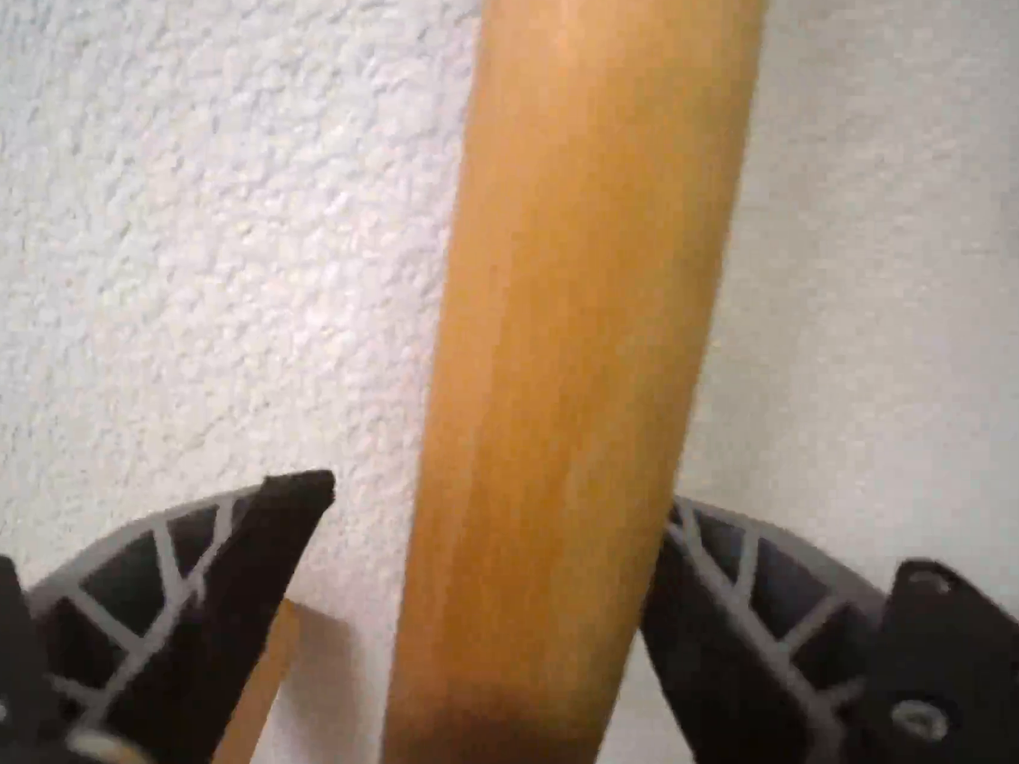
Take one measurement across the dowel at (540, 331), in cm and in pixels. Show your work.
Physical span: about 2.8 cm
Edge pixels: (440, 317), (704, 354)
Span in pixels = sqrt((704 - 440)^2 + (354 - 317)^2) = 267 px
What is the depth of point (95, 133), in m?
0.118
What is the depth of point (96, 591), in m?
0.068
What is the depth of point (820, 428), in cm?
13.9
